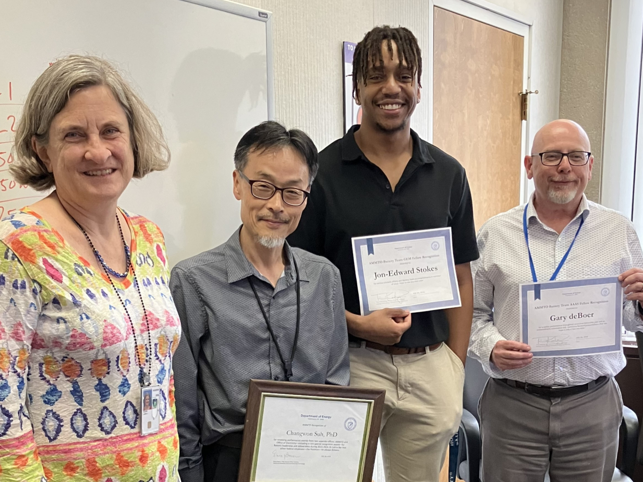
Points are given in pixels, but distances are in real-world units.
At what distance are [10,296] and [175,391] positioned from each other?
0.45m

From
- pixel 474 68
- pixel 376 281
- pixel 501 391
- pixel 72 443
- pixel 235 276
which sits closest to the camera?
pixel 72 443

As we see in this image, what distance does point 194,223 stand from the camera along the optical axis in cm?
166

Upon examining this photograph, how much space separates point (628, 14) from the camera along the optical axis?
3.27 meters

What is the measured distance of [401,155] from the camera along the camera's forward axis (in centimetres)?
164

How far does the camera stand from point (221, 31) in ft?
5.52

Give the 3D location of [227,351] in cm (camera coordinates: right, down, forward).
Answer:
(-20, 24, 121)

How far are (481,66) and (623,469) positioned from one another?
6.59 ft

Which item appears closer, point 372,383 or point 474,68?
point 372,383

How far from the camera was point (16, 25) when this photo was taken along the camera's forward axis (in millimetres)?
1254

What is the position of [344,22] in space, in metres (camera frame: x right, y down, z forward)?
(0.09, -0.82, 2.13)

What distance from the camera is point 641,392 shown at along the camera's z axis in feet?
9.50

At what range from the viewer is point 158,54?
5.03ft

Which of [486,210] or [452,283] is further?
[486,210]

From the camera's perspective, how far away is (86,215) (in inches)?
39.7

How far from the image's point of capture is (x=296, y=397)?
1215 mm

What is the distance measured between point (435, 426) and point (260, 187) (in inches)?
33.9

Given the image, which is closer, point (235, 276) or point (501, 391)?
point (235, 276)

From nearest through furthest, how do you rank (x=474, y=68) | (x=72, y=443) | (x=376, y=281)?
(x=72, y=443) < (x=376, y=281) < (x=474, y=68)

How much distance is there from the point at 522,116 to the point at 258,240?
255cm

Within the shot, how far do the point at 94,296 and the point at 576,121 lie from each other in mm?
3390

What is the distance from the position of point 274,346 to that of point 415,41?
96 centimetres

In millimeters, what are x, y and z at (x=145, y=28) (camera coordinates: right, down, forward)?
(-464, -561, 1498)
